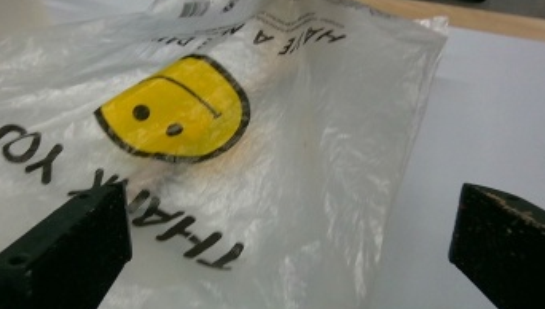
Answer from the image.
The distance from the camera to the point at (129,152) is twenty-four centimetres.
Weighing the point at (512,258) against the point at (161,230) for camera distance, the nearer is the point at (512,258).
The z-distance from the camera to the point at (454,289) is seventeen centimetres.
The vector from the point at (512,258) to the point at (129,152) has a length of twenty-two centimetres.
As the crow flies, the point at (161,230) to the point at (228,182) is five centimetres.
